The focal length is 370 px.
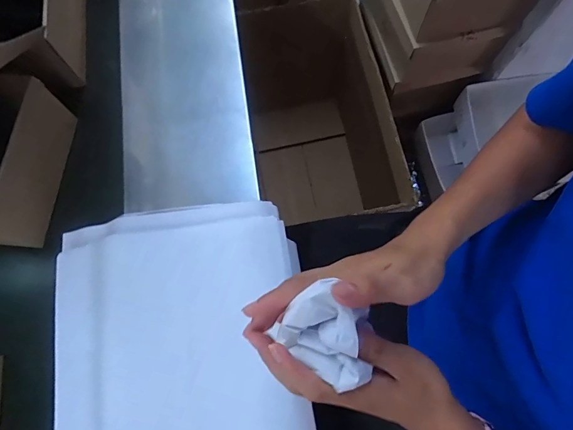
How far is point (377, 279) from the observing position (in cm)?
30.4

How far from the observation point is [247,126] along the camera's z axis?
66.3 cm

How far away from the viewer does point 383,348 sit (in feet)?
1.05

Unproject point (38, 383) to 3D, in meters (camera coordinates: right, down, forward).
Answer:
(-0.450, 0.306, 0.672)

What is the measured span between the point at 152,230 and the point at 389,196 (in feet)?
2.55

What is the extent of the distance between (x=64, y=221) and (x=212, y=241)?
0.971 feet

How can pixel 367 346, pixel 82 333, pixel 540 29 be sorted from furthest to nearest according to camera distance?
pixel 540 29 → pixel 82 333 → pixel 367 346

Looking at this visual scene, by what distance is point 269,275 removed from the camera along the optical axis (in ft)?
1.86

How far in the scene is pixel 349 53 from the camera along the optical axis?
1.24m

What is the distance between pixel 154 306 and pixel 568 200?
0.52m

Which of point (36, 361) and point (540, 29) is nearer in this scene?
point (36, 361)

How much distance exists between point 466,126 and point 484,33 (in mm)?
262

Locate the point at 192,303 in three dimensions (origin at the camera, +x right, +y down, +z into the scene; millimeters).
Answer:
(-141, 132, 555)

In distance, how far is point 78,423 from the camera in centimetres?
51.2

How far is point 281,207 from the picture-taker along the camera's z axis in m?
1.40

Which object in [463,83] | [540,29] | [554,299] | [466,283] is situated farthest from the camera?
[463,83]

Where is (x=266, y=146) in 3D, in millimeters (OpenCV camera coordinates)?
(-83, -279, 1504)

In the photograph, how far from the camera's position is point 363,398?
0.32 metres

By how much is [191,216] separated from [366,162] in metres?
0.80

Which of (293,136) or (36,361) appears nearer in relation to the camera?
(36,361)

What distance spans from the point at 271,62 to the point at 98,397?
109.3 cm

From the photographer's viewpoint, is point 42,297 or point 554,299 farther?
point 42,297

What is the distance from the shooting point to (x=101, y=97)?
2.327 ft
